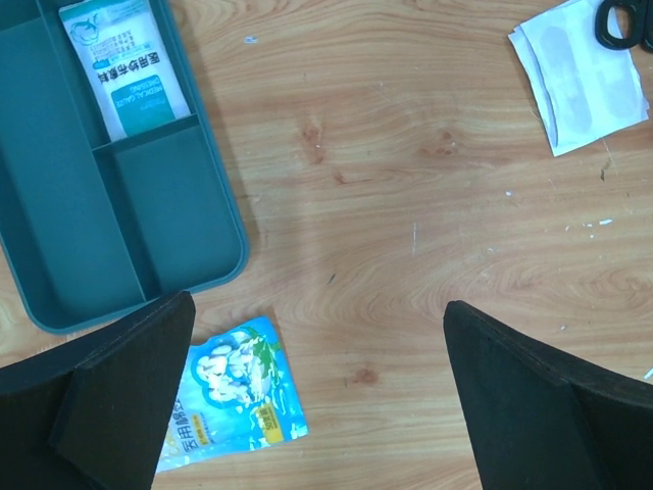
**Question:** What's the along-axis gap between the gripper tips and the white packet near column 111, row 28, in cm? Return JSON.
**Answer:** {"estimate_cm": 21.8}

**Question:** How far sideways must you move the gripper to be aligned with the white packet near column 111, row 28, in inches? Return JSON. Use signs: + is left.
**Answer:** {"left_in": 5.6}

